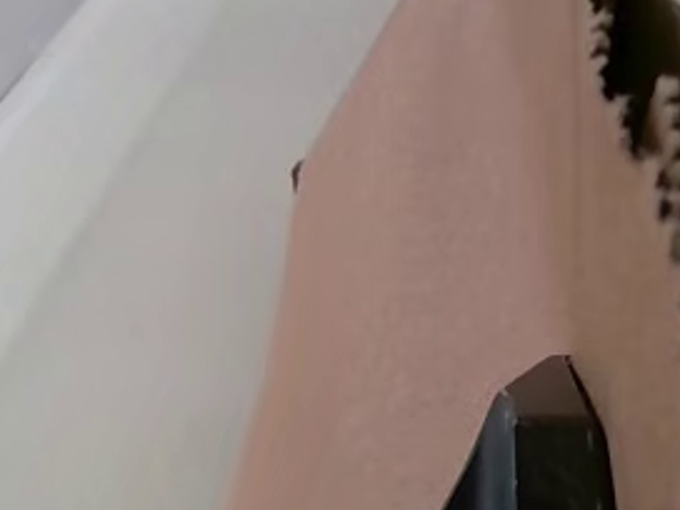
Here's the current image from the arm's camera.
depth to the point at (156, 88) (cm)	37.7
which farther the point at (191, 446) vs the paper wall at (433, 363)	point at (191, 446)
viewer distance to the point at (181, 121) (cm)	35.8
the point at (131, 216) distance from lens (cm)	31.4
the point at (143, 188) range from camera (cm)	32.6
